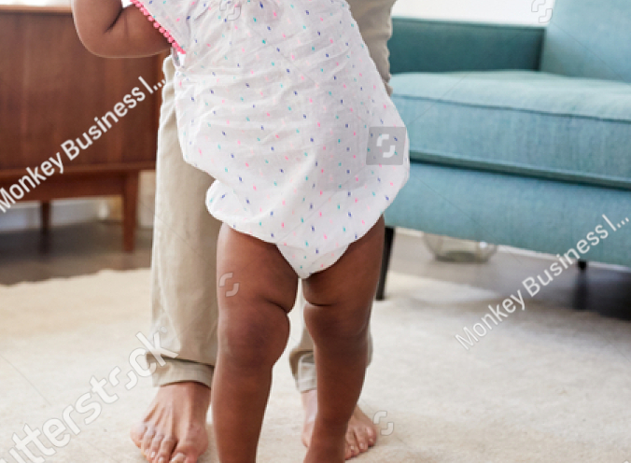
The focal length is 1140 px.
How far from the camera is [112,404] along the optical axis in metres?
1.65

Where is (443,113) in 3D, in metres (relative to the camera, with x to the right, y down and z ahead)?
(0.25, -0.23, 2.18)

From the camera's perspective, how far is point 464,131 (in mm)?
2142

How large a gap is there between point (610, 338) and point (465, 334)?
0.89ft

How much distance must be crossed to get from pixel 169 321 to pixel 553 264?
63.9 inches

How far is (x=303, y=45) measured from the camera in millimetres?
1118

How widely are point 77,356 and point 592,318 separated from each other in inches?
39.5

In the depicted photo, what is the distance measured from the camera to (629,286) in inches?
104

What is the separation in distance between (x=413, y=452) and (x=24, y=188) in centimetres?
157

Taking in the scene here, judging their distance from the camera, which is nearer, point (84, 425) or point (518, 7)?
point (84, 425)

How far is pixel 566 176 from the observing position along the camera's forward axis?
6.62 feet

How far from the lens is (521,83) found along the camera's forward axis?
2209 mm

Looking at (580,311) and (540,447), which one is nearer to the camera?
(540,447)

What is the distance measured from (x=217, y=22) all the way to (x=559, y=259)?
189 cm

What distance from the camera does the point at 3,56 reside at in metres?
2.61

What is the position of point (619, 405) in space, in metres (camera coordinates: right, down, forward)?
(0.45, 0.26, 1.69)

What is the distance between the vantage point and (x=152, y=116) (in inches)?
116

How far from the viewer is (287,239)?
1.14 metres

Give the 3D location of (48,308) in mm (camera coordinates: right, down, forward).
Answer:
(-514, 147, 2239)

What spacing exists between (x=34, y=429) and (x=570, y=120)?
1.04m

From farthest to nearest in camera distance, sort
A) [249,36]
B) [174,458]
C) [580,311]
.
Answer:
[580,311], [174,458], [249,36]

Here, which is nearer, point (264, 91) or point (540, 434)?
point (264, 91)

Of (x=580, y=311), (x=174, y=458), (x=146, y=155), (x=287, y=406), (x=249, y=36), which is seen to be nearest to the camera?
(x=249, y=36)
